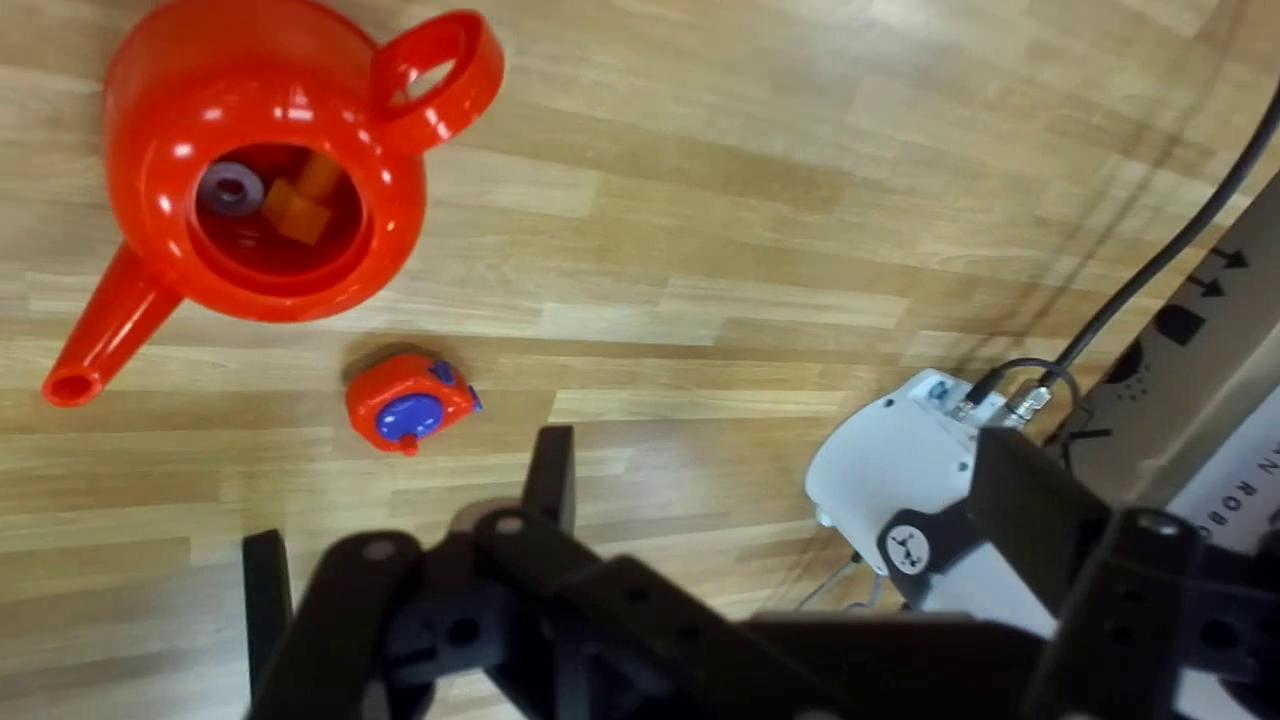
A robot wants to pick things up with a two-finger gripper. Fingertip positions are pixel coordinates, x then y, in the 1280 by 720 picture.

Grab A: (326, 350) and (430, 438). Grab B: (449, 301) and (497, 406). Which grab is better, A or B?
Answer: A

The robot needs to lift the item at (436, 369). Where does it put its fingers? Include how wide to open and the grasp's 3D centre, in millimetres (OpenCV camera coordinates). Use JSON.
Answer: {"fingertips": [[329, 415], [483, 363]], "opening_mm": 83, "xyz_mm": [-123, 13, 391]}

